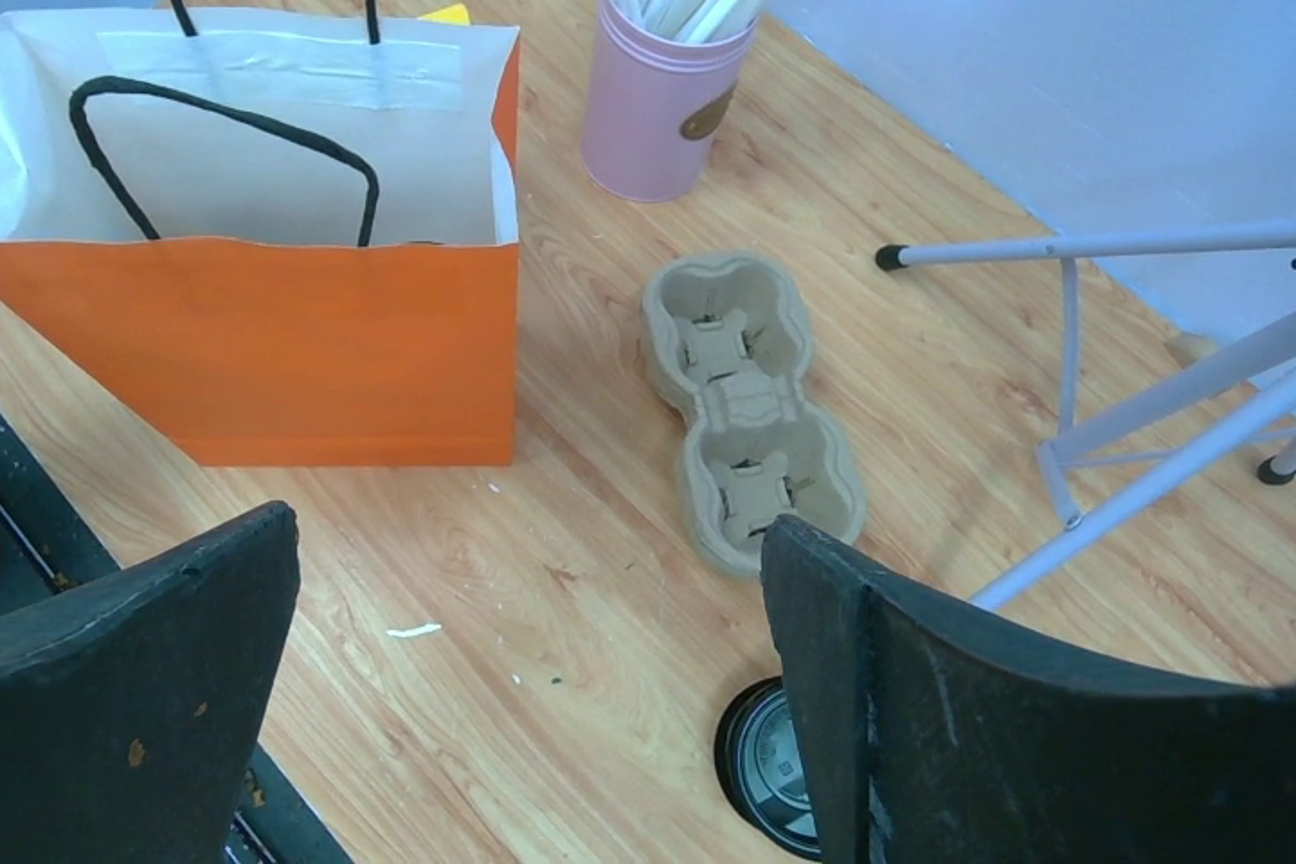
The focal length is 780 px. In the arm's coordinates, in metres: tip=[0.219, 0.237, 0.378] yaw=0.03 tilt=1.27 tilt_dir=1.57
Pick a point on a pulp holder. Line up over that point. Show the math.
Pulp holder: pixel (765, 454)
Going straight down, the gripper lands at: (505, 677)
Gap right in the image ≈ 0.167 m
Gap up in the image ≈ 0.137 m
Image right, in the arm's axes = (cos(yaw), sin(yaw)) = (cos(0.03), sin(0.03)) = (1.000, 0.030)
Image up, in the arm's axes = (-sin(yaw), cos(yaw)) = (-0.030, 1.000)
Move = gap right × image right + gap up × image up = 0.167 × (1.000, 0.030) + 0.137 × (-0.030, 1.000) = (0.163, 0.142) m
New position = tip + move = (0.219, 0.237) + (0.163, 0.142) = (0.382, 0.379) m
Length of the move = √(0.163² + 0.142²) = 0.216 m
Lined up to begin with (within 0.02 m)? 0.216 ≥ 0.02, so no
